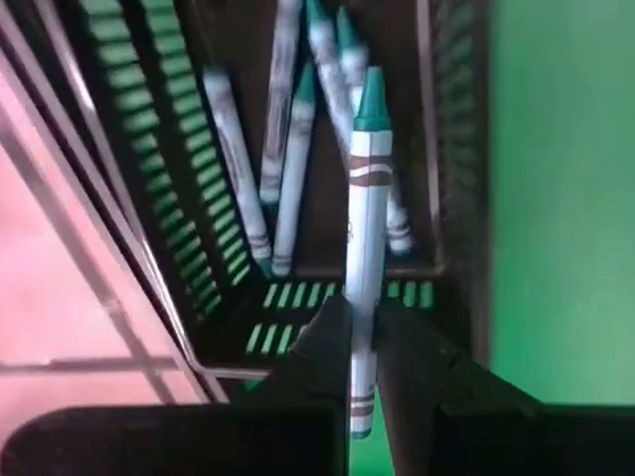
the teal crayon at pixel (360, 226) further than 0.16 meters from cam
No.
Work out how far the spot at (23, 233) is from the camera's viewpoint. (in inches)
That's 57.5 inches.
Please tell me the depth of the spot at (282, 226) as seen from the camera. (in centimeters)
It's roughly 18.1 centimeters from the lens.
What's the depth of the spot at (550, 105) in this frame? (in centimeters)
Its depth is about 14.2 centimeters.
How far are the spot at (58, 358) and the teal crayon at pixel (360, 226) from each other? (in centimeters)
Around 205.6 centimeters, point to point.
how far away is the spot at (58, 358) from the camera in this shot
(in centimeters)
The spot at (58, 358) sits about 176.9 centimeters away.
